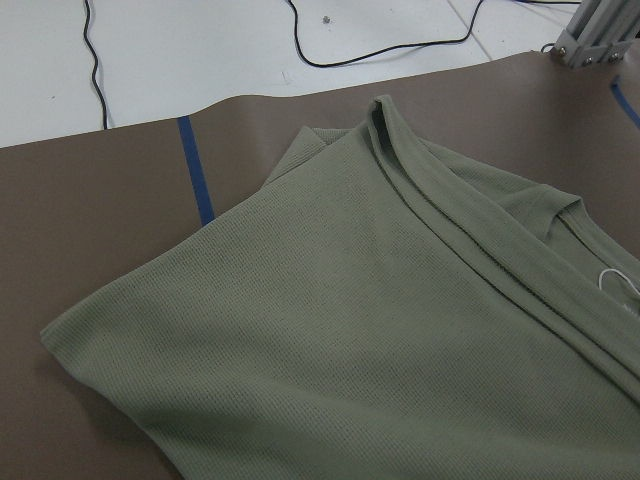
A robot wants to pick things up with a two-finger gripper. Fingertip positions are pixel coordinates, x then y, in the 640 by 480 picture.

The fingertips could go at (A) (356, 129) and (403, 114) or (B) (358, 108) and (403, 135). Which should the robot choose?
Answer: A

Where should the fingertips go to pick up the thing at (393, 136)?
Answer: [[342, 136], [418, 111]]

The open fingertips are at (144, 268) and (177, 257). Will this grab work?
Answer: No

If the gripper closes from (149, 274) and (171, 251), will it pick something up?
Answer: No

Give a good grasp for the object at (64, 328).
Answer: [[122, 265], [145, 293]]

